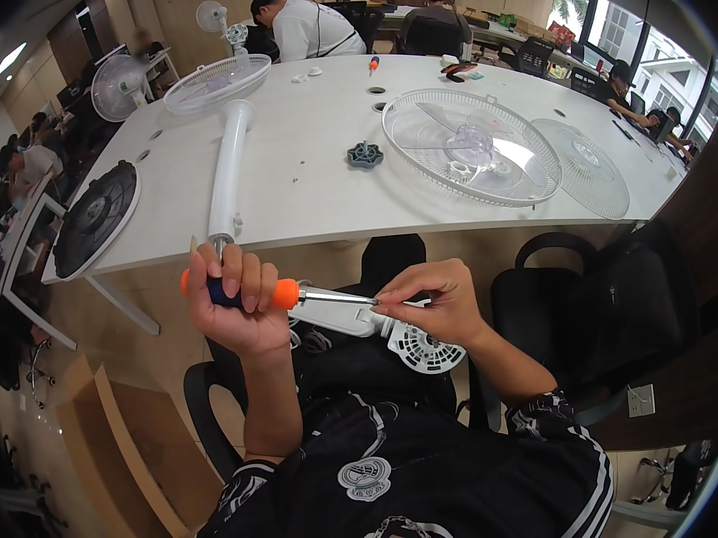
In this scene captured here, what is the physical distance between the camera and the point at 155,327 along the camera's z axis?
1101 mm

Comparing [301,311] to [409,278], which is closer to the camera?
[409,278]

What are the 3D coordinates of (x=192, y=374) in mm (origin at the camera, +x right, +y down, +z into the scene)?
(-319, 203, 431)

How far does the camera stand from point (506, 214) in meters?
0.513

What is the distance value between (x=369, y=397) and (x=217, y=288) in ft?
0.921

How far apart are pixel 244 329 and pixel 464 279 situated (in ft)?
0.659

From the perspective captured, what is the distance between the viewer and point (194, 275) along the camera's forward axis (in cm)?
18.3

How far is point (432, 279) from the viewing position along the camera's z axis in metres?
0.247

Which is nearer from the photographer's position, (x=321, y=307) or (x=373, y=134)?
(x=321, y=307)

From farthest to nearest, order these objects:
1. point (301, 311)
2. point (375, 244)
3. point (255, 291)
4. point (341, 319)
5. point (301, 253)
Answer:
point (301, 253) > point (375, 244) > point (301, 311) > point (341, 319) > point (255, 291)

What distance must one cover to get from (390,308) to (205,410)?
414 millimetres

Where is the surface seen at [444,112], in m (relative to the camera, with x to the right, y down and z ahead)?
(0.248, -0.448, 0.676)

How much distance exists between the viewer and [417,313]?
26.0 cm

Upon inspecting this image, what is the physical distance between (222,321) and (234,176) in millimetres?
425

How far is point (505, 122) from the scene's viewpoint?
0.638m

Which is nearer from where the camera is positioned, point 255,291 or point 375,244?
point 255,291

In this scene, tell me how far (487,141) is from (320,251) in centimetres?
97.7

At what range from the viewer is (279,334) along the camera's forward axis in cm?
23.9

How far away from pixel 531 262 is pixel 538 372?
0.680 meters

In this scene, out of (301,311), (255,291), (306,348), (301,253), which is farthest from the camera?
(301,253)

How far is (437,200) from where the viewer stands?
0.531 meters

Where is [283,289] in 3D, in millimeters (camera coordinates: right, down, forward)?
(-64, 17, 228)

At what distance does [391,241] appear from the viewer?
1.193 m
